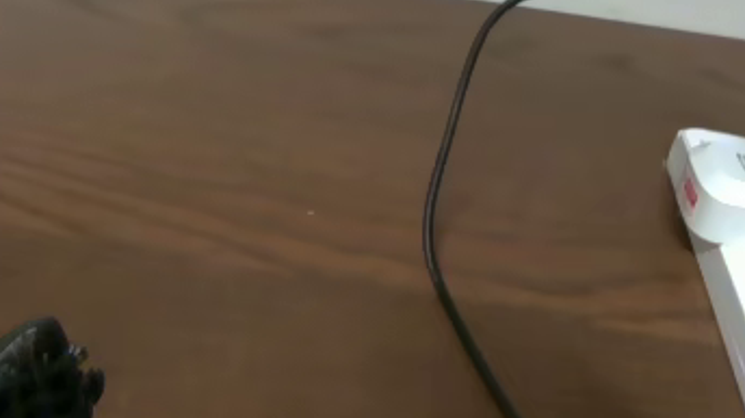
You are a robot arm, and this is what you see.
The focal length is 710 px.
From the end effector fingertips to the white adaptor at (737, 178) it is twenty-nine centimetres.
